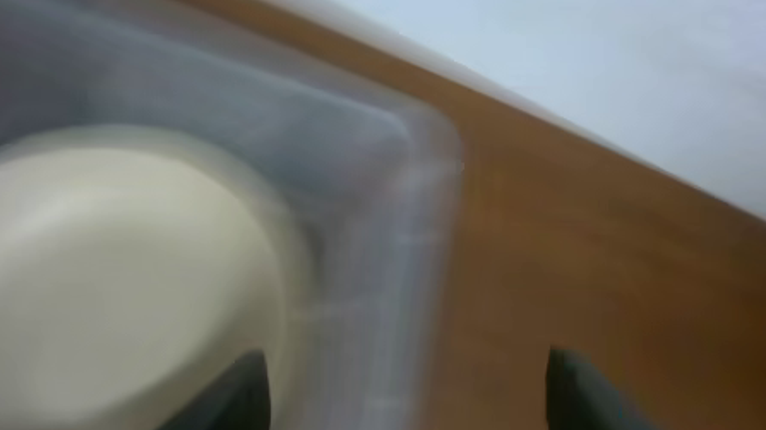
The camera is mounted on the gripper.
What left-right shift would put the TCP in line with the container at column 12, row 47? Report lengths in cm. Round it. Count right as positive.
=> -23
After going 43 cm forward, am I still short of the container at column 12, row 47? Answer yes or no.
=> No
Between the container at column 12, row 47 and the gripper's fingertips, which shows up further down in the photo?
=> The gripper's fingertips
